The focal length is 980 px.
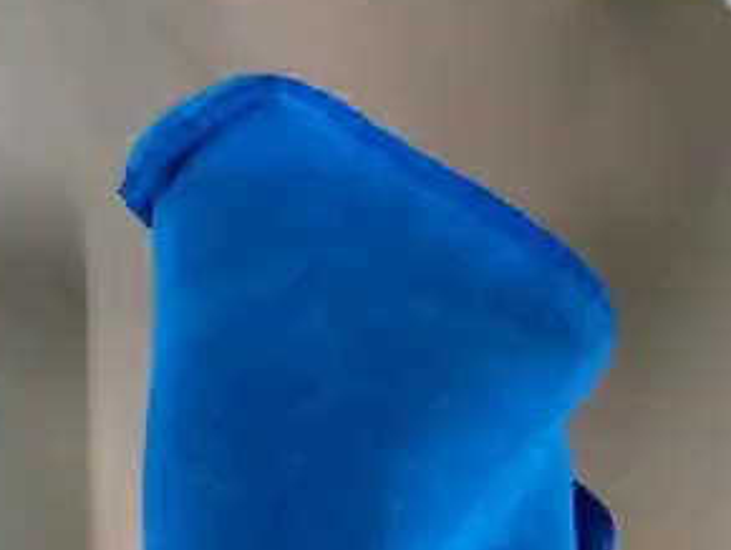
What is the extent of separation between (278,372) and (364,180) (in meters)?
0.036

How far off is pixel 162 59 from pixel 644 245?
0.179 metres

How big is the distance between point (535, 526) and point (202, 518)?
5.5 centimetres

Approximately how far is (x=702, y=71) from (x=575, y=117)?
41mm

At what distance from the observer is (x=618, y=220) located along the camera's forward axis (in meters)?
0.349

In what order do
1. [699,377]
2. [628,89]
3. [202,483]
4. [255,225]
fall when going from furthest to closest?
1. [699,377]
2. [628,89]
3. [255,225]
4. [202,483]

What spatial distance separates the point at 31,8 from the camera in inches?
13.20

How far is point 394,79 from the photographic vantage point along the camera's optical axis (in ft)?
1.105

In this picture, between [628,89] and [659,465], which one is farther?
[659,465]

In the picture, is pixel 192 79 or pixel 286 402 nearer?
pixel 286 402

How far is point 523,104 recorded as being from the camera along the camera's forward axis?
337mm

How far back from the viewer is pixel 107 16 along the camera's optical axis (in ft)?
1.099

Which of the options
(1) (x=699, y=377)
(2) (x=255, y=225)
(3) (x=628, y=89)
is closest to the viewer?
(2) (x=255, y=225)

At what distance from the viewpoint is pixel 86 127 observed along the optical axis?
1.147ft

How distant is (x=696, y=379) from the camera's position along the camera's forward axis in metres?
0.370

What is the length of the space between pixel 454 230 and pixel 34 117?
245 mm

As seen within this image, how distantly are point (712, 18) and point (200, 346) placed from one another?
247 millimetres

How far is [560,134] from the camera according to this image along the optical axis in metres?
0.340

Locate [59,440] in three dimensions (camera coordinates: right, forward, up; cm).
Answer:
(-13.0, 40.1, -7.0)

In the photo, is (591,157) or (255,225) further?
(591,157)

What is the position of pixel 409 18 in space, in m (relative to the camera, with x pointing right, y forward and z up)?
(0.014, 0.329, 0.082)

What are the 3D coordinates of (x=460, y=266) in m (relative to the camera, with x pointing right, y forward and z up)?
(0.014, 0.146, 0.001)

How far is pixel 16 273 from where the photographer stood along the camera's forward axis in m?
0.373
